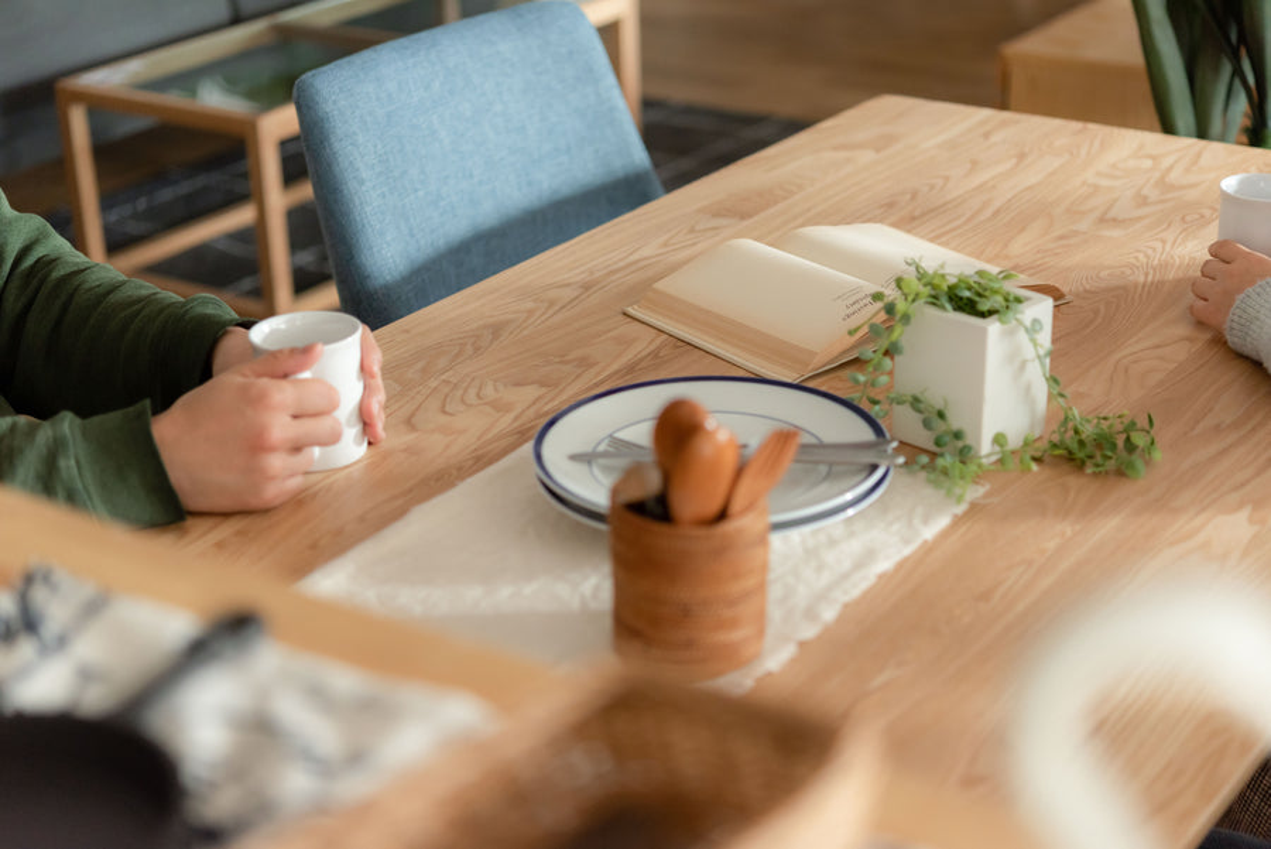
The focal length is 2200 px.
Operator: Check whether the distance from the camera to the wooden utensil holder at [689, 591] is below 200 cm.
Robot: Yes.
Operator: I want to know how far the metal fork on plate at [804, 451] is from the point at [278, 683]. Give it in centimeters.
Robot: 56.1 cm.
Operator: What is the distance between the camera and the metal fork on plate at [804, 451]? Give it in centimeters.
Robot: 143.3 cm.
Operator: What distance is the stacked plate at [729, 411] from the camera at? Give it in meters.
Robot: 1.529 m.
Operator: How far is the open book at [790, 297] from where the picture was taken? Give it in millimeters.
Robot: 1676 mm.
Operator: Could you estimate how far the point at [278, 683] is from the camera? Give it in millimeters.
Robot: 947 mm.
